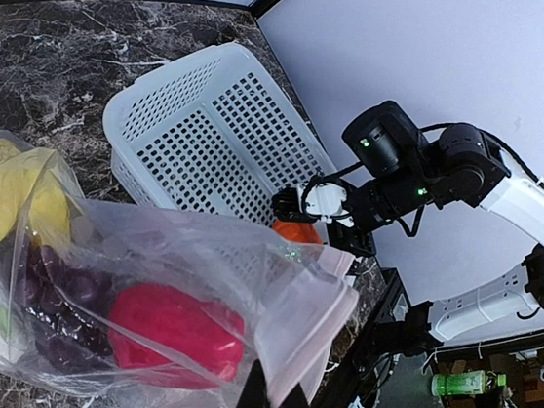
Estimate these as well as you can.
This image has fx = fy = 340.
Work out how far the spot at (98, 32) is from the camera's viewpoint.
37.9 centimeters

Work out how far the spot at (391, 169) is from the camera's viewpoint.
33.9 centimeters

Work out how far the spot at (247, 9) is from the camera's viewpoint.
70.5 centimeters

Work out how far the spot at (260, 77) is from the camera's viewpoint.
44.0 centimeters

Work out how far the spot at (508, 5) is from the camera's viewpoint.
44.9 centimeters

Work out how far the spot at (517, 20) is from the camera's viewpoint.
45.1 centimeters

